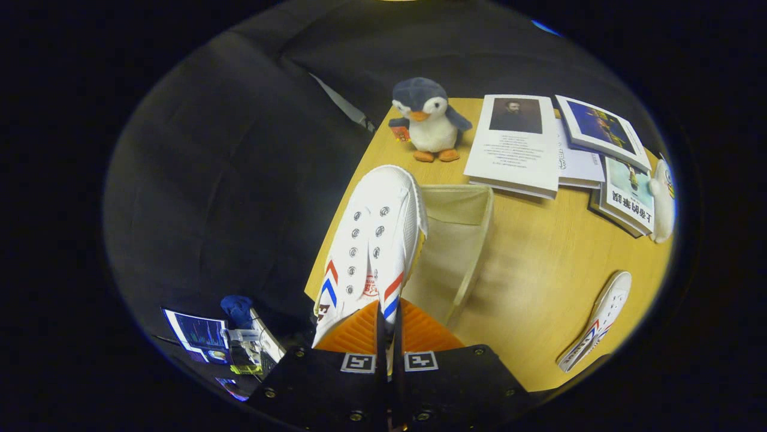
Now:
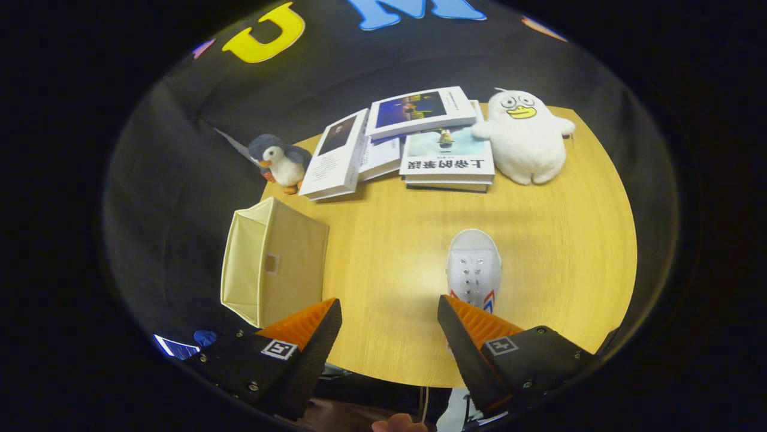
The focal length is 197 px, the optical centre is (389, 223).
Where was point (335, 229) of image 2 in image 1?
[503, 230]
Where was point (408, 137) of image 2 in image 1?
[607, 159]
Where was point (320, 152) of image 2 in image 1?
[491, 126]
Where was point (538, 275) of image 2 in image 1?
out of view
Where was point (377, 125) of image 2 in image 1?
[581, 130]
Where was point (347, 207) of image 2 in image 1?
[519, 207]
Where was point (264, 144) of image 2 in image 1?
[428, 91]
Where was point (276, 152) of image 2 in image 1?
[442, 105]
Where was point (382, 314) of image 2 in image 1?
[531, 338]
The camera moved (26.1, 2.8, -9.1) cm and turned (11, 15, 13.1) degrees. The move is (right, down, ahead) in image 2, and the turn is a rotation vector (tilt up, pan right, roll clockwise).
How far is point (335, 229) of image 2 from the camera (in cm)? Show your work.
Match in image 1: (503, 230)
Lens distortion: too large to triangulate
Depth ≈ 45.6 cm
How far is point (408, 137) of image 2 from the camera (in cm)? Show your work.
Match in image 1: (607, 159)
Lens distortion: too large to triangulate
Depth ≈ 37.4 cm
